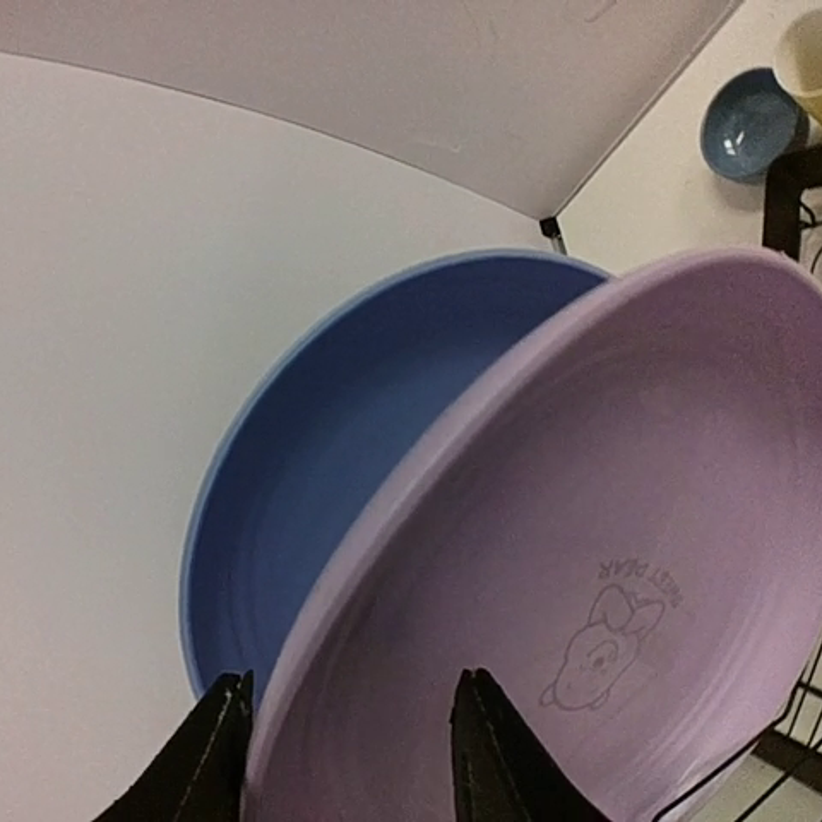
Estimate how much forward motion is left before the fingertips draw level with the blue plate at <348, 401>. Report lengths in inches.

Estimated 3.0 inches.

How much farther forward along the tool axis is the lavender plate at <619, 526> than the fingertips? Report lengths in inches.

Around 1.5 inches to go.

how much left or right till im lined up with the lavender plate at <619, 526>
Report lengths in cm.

6.2 centimetres to the right.

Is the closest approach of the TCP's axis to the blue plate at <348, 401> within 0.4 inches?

No.

